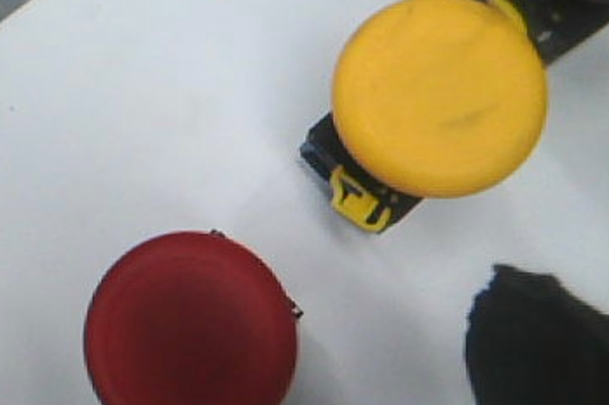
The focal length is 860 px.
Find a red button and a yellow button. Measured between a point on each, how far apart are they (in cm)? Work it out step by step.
Red button: pixel (191, 337), depth ~ 15.1 cm
Yellow button: pixel (440, 79), depth ~ 15.7 cm
Offset across the image ~ 6.4 cm
Depth offset = 15.7 - 15.1 = 0.6 cm
Total distance = sqrt(offset across the image**2 + depth offset**2) = sqrt(6.4**2 + 0.6**2) = 6.4 cm
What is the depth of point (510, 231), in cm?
22.2
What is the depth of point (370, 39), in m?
0.16
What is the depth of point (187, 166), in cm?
23.3
